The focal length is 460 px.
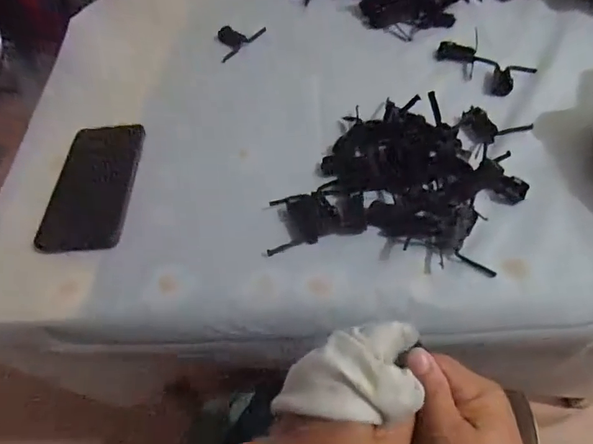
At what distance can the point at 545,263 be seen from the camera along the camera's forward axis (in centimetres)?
38.9

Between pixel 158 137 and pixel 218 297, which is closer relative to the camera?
pixel 218 297

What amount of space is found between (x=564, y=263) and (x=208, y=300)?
11.98 inches

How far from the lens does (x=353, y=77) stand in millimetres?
555

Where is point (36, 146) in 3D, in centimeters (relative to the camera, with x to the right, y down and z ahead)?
(-28.4, -8.3, 50.3)

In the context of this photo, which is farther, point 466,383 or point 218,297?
point 218,297

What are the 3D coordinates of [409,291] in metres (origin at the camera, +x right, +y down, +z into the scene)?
(0.095, 0.058, 0.385)

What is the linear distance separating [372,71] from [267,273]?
30.0cm

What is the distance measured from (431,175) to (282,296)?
189 millimetres

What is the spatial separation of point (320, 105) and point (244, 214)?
178 mm

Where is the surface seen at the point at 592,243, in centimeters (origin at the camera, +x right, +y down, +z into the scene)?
(25.4, 1.8, 39.3)

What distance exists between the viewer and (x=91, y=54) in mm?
599

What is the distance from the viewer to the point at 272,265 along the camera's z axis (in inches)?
16.06

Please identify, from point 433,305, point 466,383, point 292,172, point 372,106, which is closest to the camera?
point 466,383

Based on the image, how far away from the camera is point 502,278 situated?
1.263ft

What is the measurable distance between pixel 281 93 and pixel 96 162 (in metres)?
0.225

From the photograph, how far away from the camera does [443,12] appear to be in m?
0.635

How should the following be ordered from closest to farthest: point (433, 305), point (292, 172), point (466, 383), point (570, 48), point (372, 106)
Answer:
point (466, 383) < point (433, 305) < point (292, 172) < point (372, 106) < point (570, 48)

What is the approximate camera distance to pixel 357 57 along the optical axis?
57.8 centimetres

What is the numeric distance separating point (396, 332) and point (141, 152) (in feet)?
1.156

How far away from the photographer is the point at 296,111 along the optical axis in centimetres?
53.4

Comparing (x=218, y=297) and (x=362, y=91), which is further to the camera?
(x=362, y=91)

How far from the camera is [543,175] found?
45.1cm
